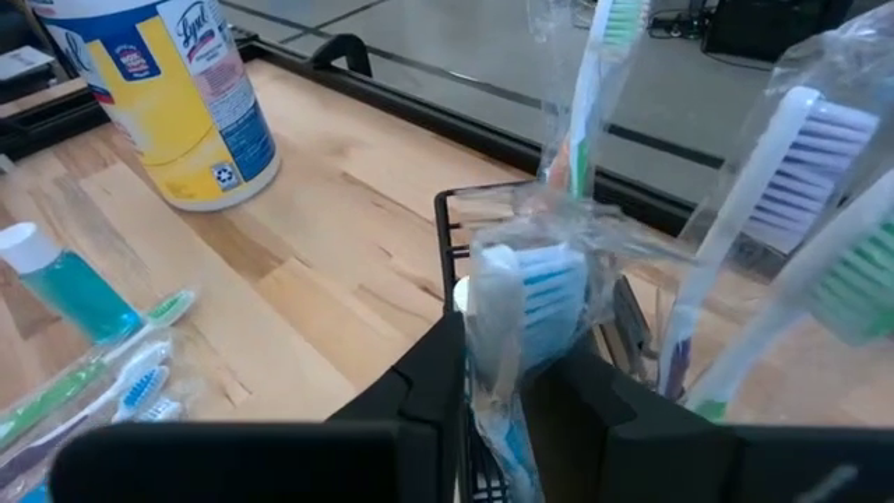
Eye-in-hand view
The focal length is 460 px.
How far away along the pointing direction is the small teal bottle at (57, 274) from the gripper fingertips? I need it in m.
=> 0.146 metres.
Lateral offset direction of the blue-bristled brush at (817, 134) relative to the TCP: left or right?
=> Right.
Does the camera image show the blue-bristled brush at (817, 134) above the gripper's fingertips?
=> Yes.
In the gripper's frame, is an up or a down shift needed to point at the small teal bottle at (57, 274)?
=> Down.
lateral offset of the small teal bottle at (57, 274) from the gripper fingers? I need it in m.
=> Left 0.239 metres.
